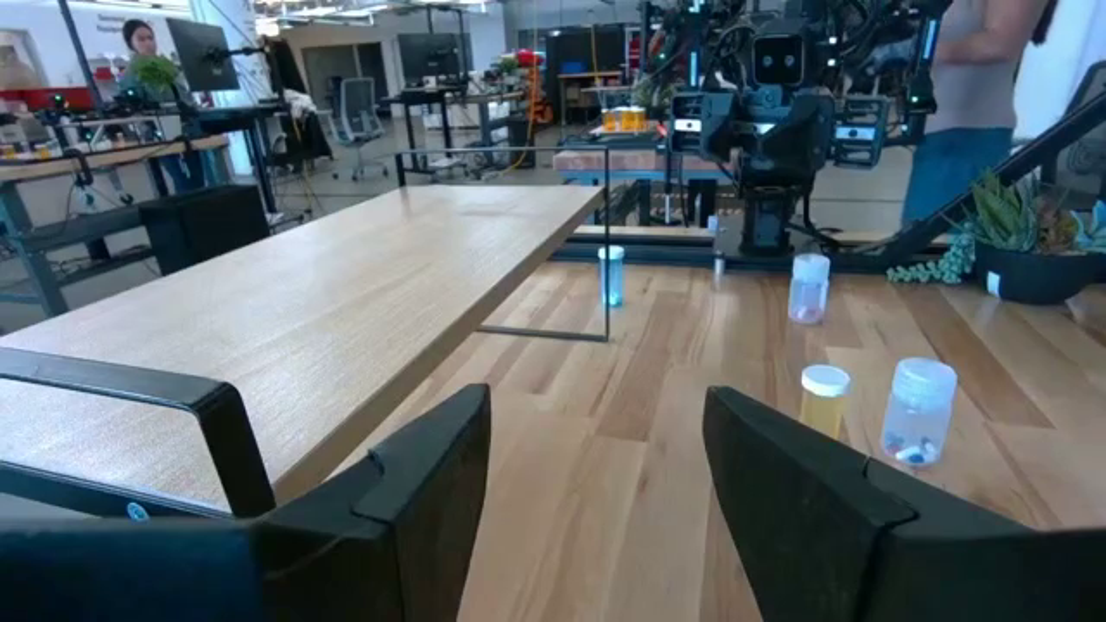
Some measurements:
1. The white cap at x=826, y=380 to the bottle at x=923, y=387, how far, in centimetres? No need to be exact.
Around 6 centimetres, point to point.
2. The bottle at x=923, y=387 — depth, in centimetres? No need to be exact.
Roughly 33 centimetres from the viewpoint.
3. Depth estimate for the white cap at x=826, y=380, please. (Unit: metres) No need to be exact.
The depth is 0.34 metres.
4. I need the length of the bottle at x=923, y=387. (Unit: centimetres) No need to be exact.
About 7 centimetres, I think.
